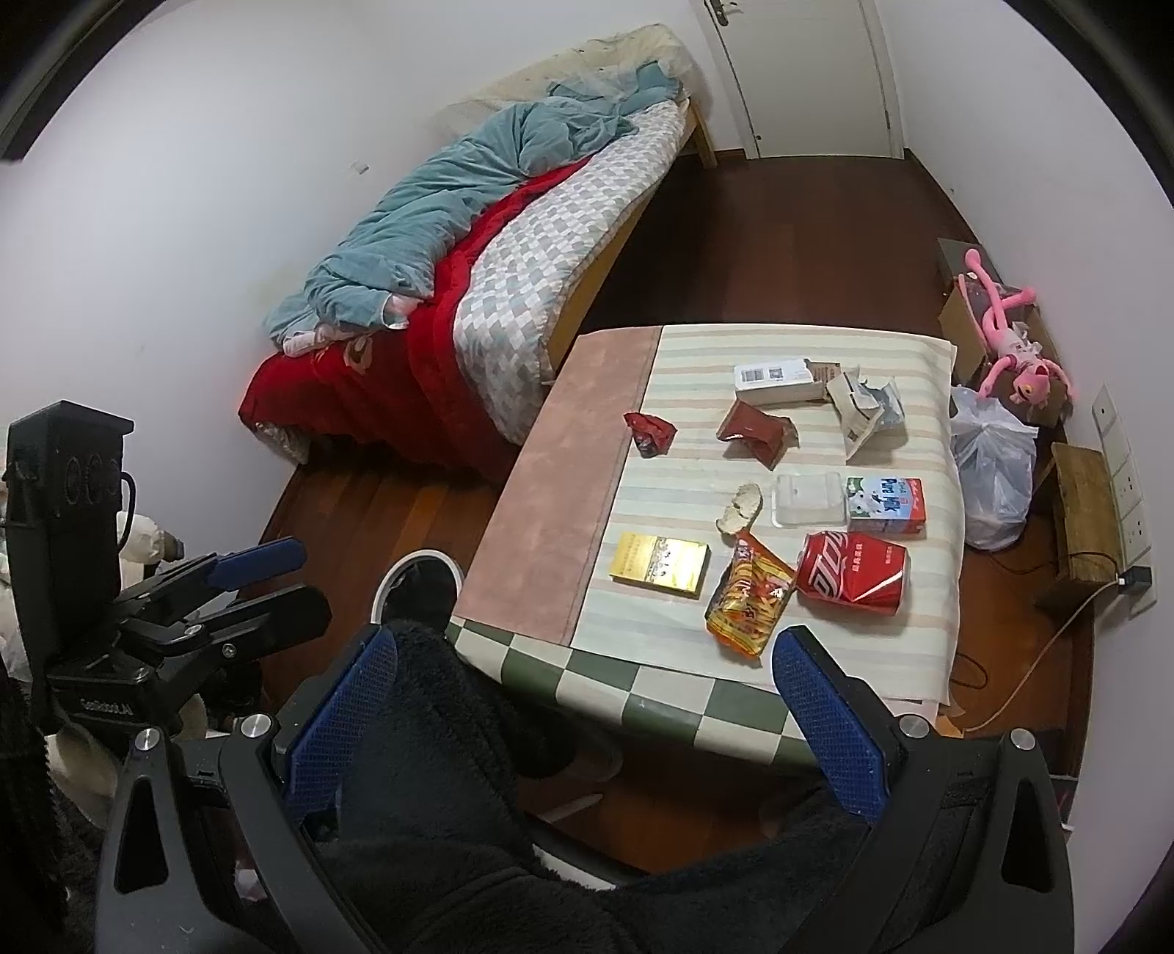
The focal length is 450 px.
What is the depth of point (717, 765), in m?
0.717
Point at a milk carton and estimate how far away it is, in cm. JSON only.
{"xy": [886, 503], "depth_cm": 38.8}
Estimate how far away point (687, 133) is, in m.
1.477
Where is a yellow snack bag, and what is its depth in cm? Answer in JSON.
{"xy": [748, 601], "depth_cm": 40.8}
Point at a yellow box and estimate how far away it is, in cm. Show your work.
Position in the image: (660, 561)
Endpoints: (653, 589), (665, 536)
Size in pixels = √((665 − 653)² + (589 − 536)²) = 54 px
Physical size ≈ 6.0 cm
Distance = focal length × physical size ÷ size in pixels = 450 × 6.0 ÷ 54 = 50.0 cm
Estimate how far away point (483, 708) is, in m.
0.489
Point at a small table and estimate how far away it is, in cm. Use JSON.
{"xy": [557, 470], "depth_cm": 62.1}
